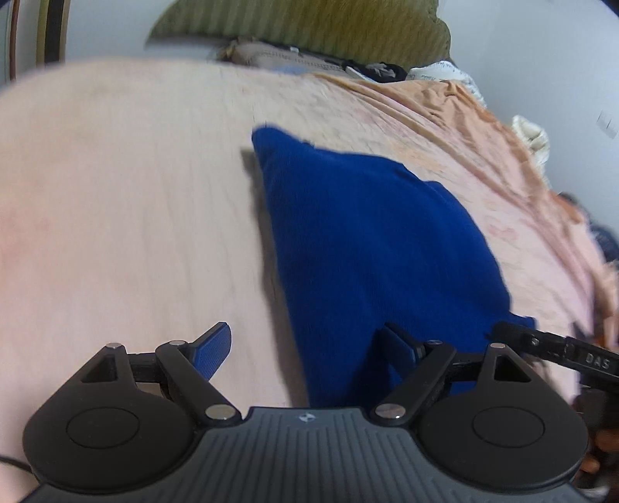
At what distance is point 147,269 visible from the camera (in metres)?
0.164

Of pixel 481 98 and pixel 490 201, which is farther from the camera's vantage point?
pixel 481 98

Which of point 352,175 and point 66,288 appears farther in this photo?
point 352,175

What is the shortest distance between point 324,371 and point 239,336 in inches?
2.09

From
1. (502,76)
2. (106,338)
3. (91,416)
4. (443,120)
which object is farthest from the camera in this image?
(502,76)

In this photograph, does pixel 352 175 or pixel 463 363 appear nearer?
pixel 463 363

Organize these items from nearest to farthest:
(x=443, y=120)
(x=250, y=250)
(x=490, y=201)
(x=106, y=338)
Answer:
(x=106, y=338), (x=250, y=250), (x=490, y=201), (x=443, y=120)

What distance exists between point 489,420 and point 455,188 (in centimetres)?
43.6

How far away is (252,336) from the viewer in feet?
0.524

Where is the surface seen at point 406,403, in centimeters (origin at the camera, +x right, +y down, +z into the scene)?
(2.5, 3.6, 6.2)

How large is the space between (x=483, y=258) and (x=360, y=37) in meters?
1.609

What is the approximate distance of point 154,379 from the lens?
8.5cm

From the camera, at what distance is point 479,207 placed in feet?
1.323

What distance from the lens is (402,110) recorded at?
564mm

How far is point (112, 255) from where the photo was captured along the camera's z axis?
0.160m

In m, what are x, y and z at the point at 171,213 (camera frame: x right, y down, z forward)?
(-0.102, -0.034, 0.201)

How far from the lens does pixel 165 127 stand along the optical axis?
0.281 metres

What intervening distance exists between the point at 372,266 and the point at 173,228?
14.0 cm

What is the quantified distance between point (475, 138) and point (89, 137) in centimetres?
80.5

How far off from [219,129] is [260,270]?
0.697 feet

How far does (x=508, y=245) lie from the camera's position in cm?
35.5

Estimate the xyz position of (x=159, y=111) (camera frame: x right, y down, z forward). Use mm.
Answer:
(-191, -190, 306)

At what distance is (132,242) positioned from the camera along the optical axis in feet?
0.566
